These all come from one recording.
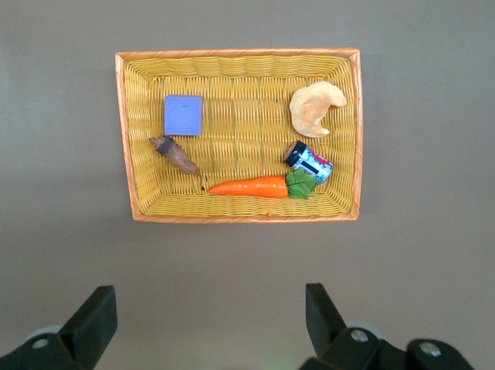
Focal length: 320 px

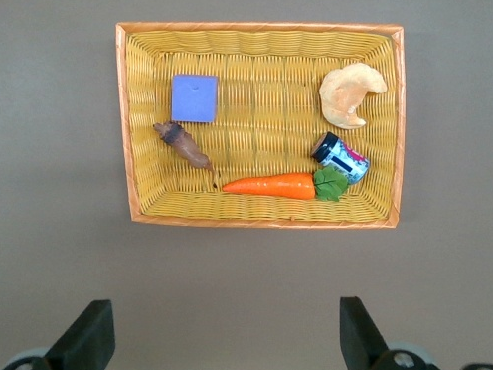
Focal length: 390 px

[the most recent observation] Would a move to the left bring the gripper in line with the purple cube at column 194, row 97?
Yes.

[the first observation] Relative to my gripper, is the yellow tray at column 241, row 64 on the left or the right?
Right.

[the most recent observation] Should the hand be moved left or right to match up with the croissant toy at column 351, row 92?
Right.

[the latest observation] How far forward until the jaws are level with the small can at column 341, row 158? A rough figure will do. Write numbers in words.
Forty centimetres.

